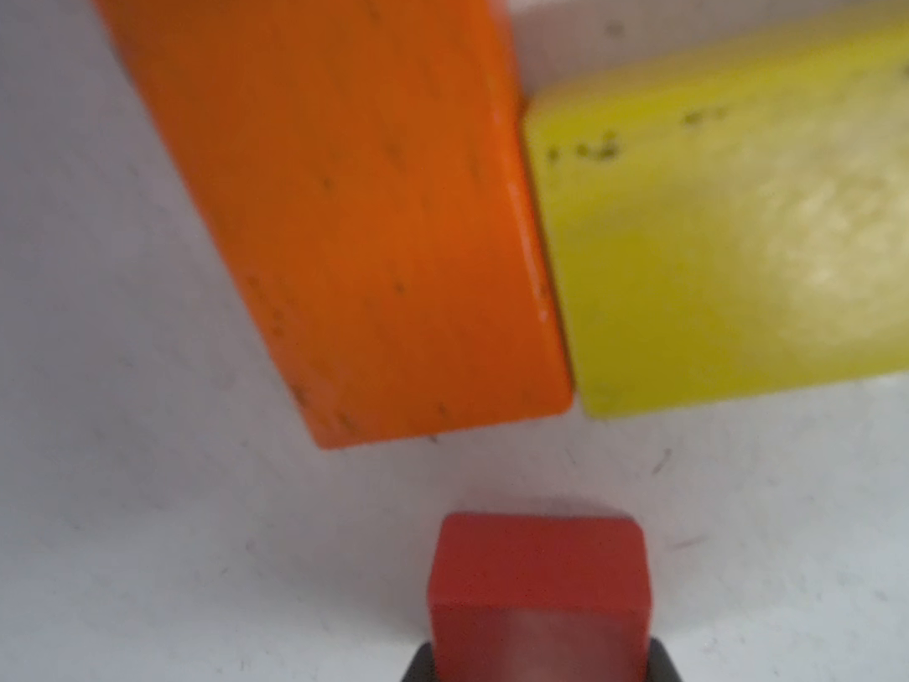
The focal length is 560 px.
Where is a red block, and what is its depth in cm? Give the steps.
Pixel: (541, 585)
Edge pixels: (436, 660), (645, 660)
Size in pixels = 645 - 436 = 209 px
True size ~ 2.8 cm
Depth = focal length * true size / size in pixels = 560 * 2.8 / 209 = 7.5 cm
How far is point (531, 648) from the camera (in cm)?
7.4
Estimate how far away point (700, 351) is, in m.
0.053
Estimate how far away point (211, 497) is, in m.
0.086
